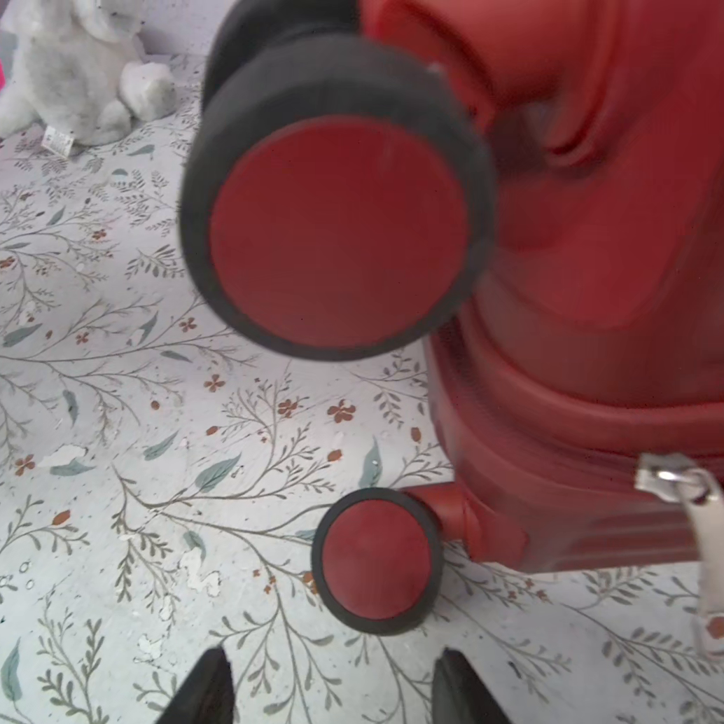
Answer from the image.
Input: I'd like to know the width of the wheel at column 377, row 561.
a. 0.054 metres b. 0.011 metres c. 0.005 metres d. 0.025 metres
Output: a.
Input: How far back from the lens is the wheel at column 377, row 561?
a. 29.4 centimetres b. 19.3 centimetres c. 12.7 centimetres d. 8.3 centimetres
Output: b.
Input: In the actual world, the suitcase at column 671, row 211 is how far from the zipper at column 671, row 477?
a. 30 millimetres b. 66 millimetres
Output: b.
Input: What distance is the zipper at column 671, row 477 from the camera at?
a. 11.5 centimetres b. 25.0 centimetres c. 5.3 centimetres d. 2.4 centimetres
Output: a.
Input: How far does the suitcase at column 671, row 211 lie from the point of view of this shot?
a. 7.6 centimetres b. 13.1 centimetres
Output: a.
